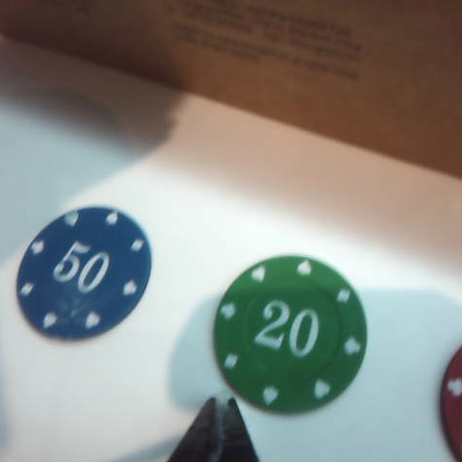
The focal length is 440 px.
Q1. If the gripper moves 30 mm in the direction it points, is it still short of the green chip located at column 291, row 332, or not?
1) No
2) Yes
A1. 1

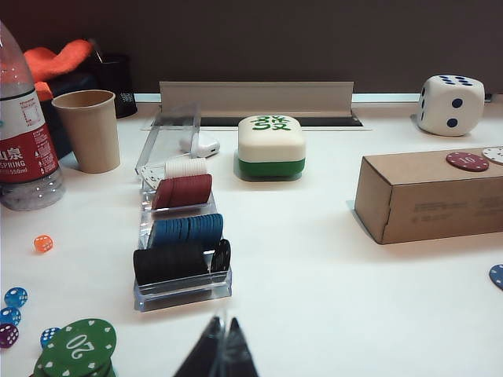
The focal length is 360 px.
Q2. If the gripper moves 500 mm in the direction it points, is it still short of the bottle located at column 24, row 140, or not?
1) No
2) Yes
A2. 1

